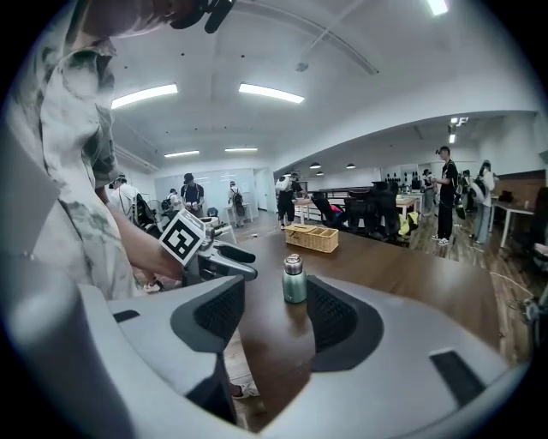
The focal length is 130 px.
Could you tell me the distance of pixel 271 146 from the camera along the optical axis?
6007 millimetres

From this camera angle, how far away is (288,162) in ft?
16.85

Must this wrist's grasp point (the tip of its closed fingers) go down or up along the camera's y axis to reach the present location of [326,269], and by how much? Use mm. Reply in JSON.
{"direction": "down", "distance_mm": 184}

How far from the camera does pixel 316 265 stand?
53.9cm

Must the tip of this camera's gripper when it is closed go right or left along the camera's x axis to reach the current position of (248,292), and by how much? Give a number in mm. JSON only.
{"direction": "left", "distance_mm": 92}

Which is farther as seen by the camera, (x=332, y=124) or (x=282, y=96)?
(x=332, y=124)

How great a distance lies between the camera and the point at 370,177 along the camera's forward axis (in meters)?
6.07

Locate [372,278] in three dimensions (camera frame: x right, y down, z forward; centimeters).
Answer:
(35.5, 23.9, 38.1)

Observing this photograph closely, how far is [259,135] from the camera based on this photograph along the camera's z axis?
17.072 ft

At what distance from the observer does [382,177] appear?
229.03 inches

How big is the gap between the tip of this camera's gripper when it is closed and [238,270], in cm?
13.7

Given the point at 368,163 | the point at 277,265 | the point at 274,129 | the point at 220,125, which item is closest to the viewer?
the point at 277,265

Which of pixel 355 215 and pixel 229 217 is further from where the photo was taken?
pixel 229 217

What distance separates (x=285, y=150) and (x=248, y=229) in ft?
11.52

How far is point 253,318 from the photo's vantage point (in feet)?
1.00

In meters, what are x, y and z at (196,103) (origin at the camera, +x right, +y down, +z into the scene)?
(-2.075, -2.862, 2.434)

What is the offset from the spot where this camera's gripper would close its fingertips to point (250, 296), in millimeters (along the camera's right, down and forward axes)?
(-82, 235, 293)

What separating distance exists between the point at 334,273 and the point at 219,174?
18.663ft

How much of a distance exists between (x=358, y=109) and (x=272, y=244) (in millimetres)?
3430

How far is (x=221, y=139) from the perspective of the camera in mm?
4755

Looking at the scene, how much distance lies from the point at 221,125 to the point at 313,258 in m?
5.11

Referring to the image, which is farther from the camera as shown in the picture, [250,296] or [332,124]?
[332,124]

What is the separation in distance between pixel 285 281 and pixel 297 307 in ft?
0.29

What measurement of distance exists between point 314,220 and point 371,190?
2.73 metres

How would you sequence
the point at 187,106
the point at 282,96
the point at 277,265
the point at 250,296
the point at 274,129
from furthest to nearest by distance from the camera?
the point at 274,129, the point at 187,106, the point at 282,96, the point at 277,265, the point at 250,296

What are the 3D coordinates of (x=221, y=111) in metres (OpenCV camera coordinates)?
(-1.635, -3.019, 3.105)

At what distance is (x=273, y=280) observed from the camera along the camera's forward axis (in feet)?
1.56
